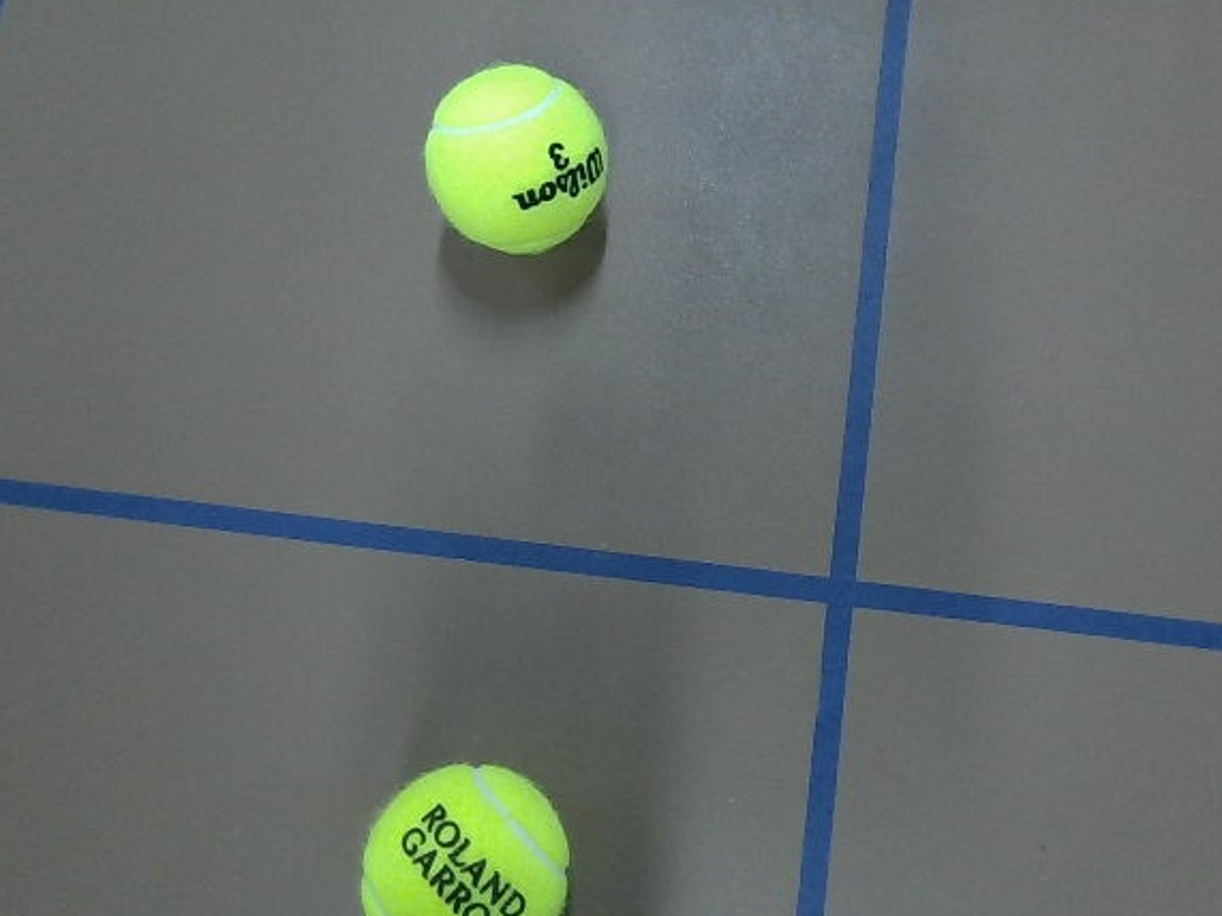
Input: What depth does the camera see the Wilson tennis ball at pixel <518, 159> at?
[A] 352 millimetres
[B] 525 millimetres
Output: [A] 352 millimetres
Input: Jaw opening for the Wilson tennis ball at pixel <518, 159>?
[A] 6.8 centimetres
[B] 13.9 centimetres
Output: [A] 6.8 centimetres
